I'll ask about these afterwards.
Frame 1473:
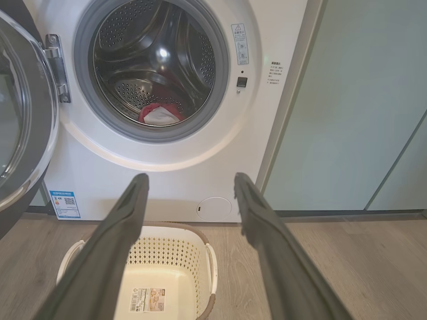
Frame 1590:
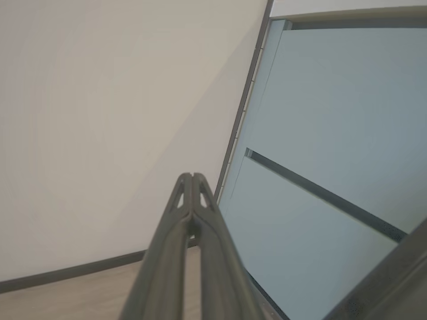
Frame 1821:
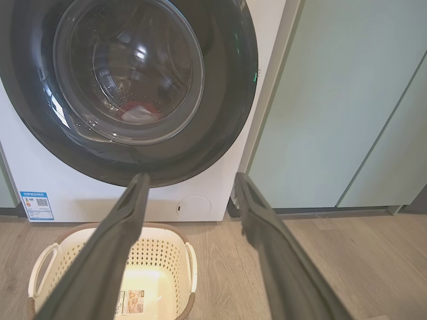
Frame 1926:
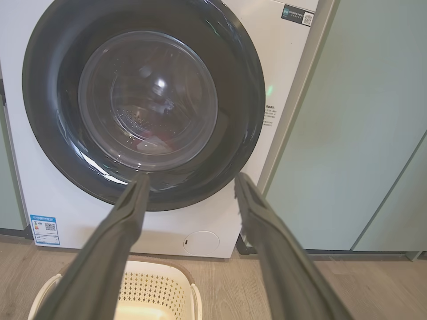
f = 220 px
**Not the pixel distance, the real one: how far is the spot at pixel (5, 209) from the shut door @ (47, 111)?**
It comes to 13.4 inches.

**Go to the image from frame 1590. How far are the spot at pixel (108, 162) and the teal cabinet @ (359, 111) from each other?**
That's roughly 26.6 inches.

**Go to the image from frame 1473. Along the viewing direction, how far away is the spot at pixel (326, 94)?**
It's roughly 21.4 inches from the lens.

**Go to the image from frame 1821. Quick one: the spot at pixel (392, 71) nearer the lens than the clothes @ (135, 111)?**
No

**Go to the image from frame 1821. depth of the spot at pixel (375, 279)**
28.2 inches from the camera.

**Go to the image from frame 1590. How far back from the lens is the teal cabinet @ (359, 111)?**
The camera is 19.4 inches from the teal cabinet @ (359, 111).

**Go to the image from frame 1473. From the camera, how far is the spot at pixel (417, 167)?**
29.2 inches.

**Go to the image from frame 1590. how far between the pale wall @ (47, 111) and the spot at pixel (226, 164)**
That's roughly 24.0 inches.

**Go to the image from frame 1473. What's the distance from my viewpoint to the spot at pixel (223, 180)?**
Maybe 25.3 inches.

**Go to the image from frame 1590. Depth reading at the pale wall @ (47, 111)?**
20.3 inches.

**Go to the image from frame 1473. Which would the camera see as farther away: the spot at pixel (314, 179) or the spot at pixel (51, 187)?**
I think the spot at pixel (314, 179).

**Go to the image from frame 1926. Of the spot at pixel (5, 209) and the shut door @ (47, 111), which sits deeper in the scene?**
The farther one is the spot at pixel (5, 209).

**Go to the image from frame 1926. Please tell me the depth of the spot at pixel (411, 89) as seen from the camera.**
Around 21.8 inches.

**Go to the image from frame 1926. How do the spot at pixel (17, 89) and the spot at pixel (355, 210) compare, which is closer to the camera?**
Closer: the spot at pixel (17, 89)

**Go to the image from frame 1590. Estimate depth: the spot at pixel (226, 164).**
About 34.5 inches.

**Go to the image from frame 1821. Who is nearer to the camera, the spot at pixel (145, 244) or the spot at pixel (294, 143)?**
The spot at pixel (145, 244) is nearer the lens.

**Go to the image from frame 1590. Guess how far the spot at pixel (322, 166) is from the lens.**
Looks like 22.3 inches.

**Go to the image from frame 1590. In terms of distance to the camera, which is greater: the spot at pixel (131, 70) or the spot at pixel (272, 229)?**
The spot at pixel (272, 229), by depth.

